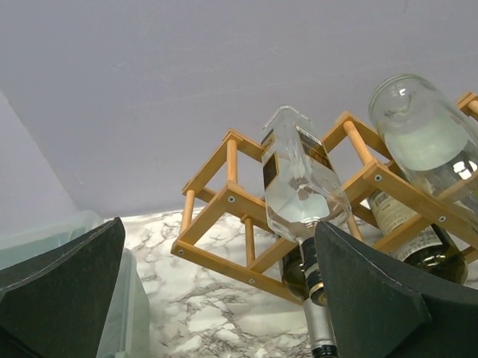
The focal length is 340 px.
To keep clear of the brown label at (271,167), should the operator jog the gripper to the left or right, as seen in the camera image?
left

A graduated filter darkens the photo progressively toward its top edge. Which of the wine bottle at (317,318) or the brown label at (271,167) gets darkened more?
the brown label

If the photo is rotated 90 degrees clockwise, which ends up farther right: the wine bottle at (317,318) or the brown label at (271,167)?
the brown label

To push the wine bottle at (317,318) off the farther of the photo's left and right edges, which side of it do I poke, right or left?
right

